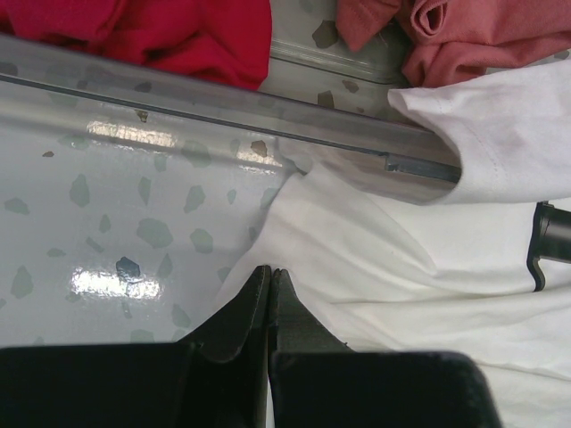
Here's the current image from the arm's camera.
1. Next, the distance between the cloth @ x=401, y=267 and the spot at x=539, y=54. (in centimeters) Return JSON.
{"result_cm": 13.7}
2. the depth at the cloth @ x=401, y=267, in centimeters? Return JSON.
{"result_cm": 22.8}
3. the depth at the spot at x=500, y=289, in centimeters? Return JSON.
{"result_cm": 25.0}
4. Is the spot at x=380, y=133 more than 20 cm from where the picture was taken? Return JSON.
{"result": false}
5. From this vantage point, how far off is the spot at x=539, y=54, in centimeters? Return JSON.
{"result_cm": 17.1}
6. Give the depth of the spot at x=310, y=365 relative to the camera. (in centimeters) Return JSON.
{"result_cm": 3.3}
